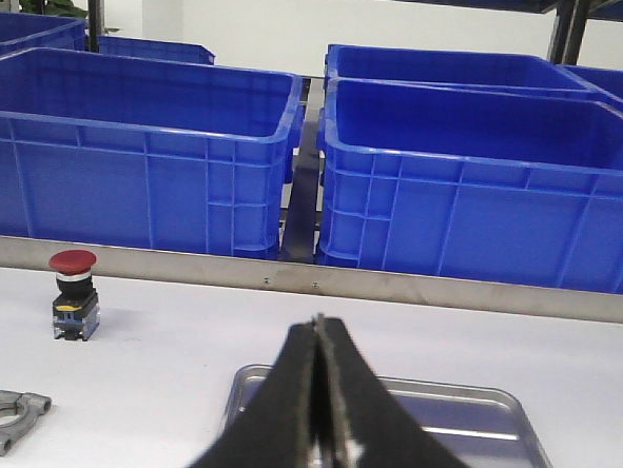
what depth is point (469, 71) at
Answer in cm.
104.9 cm.
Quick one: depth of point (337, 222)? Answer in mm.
569 mm.
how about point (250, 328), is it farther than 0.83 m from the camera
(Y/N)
N.
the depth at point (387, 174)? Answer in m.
0.533 m.
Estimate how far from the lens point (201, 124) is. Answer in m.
0.832 m.
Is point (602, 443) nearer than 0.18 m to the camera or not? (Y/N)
N.
